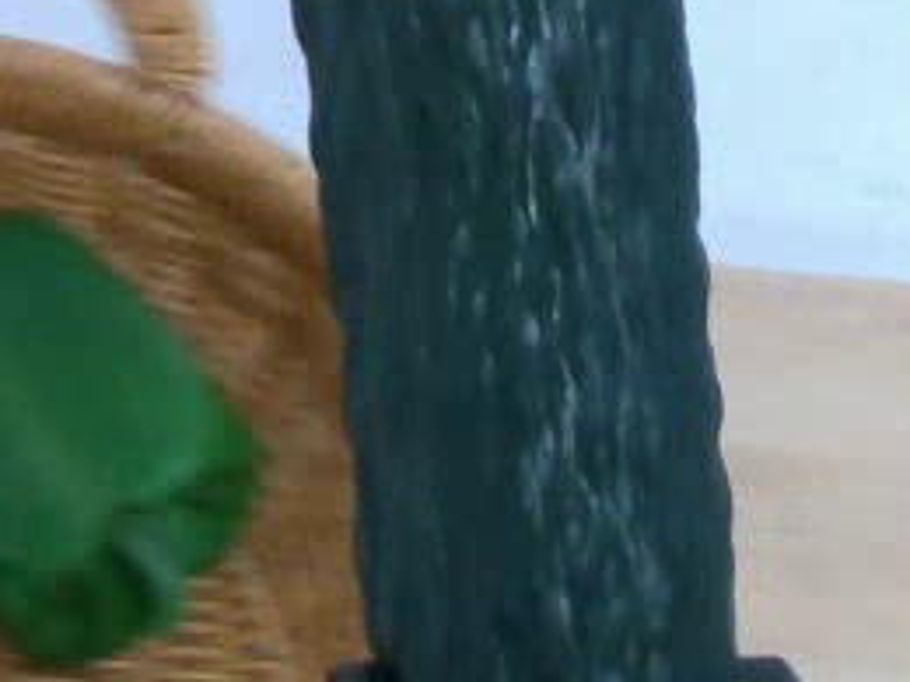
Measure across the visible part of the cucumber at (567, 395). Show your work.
Real size: about 3.1 cm
Endpoints: (346, 422), (714, 378)
Size in pixels = sqrt((714 - 346)^2 + (422 - 378)^2) = 371 px
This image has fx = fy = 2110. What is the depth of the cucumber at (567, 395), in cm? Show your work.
Depth = focal length * real size / size in pixels = 2110 * 3.1 / 371 = 17.6 cm
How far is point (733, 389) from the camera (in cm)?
47.6
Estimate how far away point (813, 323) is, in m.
0.481
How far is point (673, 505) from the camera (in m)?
0.173
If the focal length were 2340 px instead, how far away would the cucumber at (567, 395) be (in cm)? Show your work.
Depth = focal length * real size / size in pixels = 2340 * 3.1 / 371 = 19.6 cm
